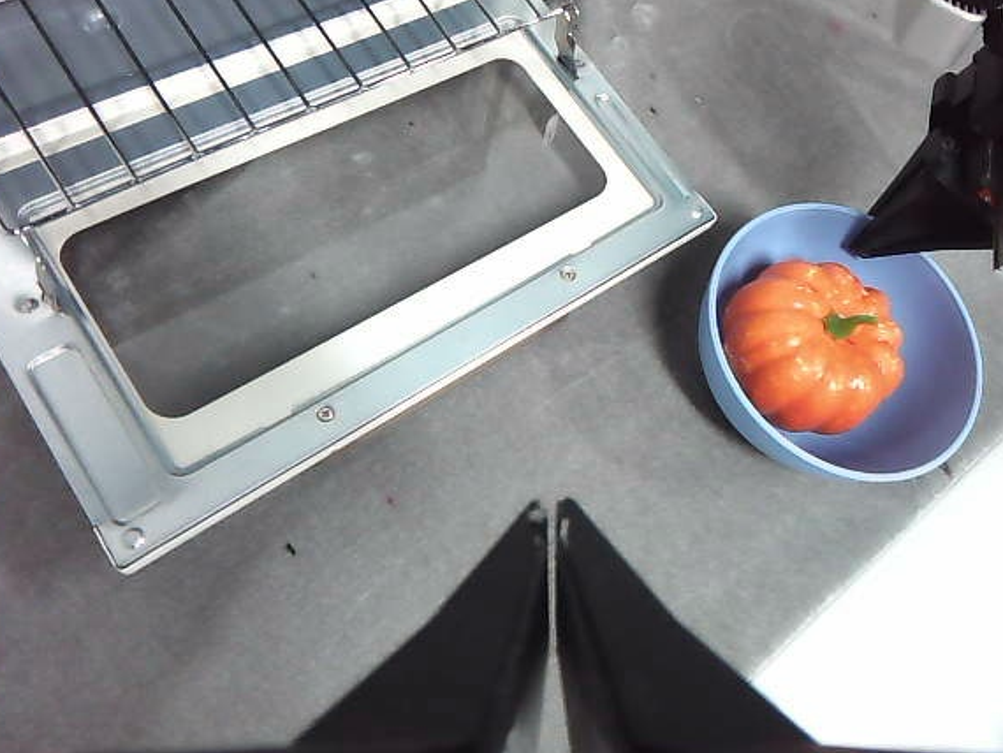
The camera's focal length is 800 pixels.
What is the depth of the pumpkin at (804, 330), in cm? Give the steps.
Actual span ≈ 8.1 cm
Edge pixels: (761, 275), (870, 414)
Span in pixels = √((870 − 761)² + (414 − 275)²) = 177 px
Depth = focal length × actual span ÷ span in pixels = 800 × 8.1 ÷ 177 = 36.6 cm
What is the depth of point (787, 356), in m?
0.358
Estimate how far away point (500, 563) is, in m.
0.096
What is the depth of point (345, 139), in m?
0.406
